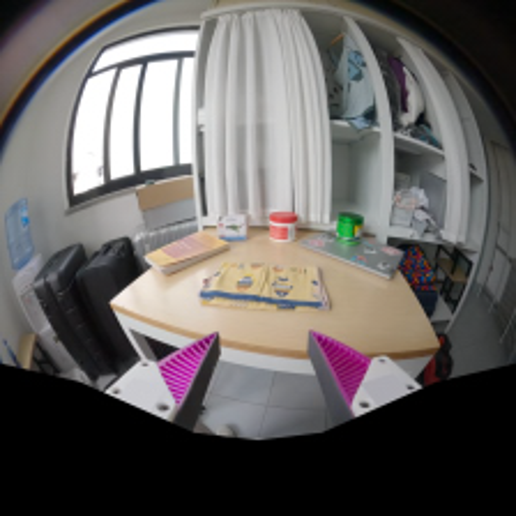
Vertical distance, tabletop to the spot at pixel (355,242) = 0.021 m
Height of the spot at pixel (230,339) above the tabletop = 0.000 m
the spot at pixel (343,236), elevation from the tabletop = 0.037 m
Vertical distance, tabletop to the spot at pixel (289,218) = 0.081 m
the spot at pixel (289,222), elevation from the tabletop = 0.068 m
